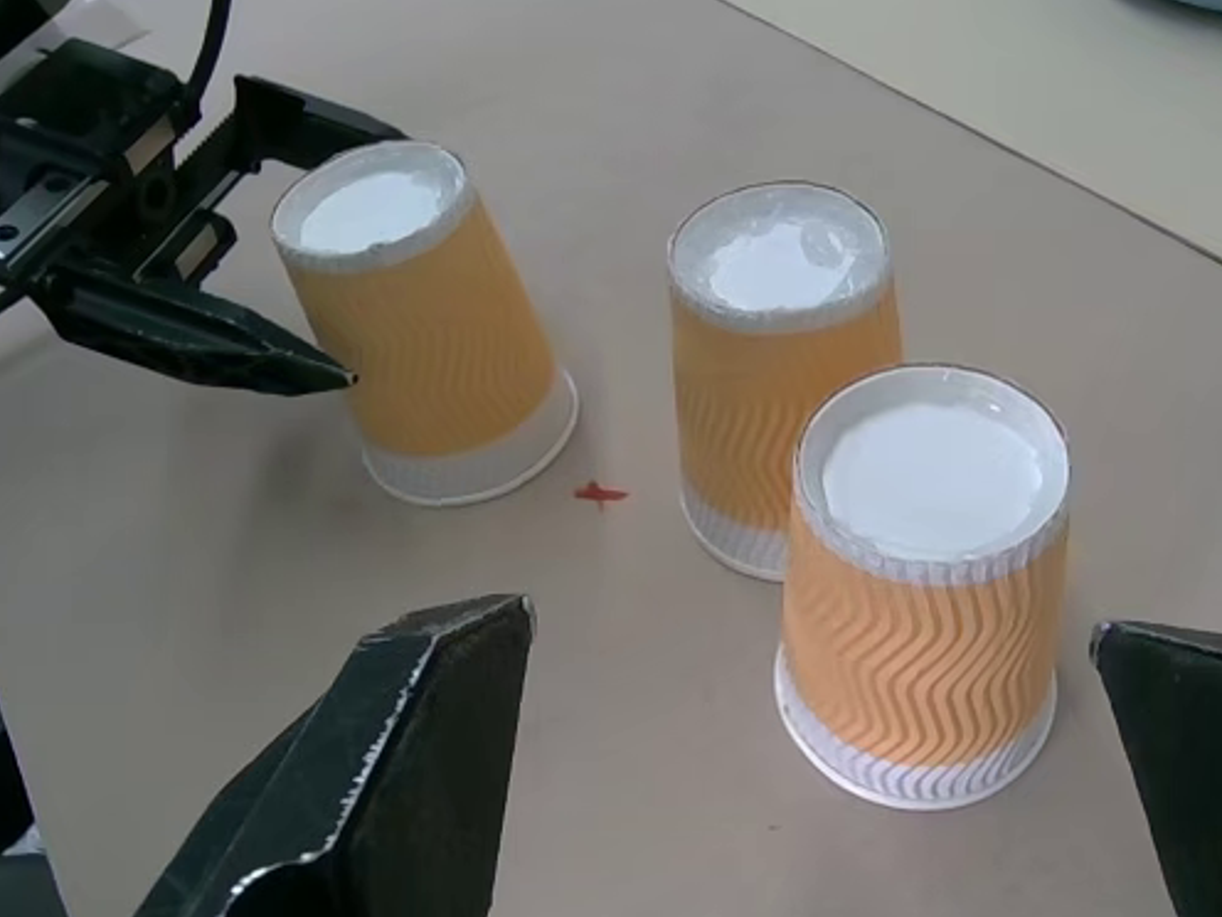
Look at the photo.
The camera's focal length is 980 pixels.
(1) Would you mind estimating how wide the cup @ (930, 533) is?
Solution: about 0.057 m
(2) What would the cup @ (930, 533) measure tip to tip?
Solution: about 0.105 m
(3) For this image, determine the depth of the cup @ (930, 533).
Solution: about 0.185 m
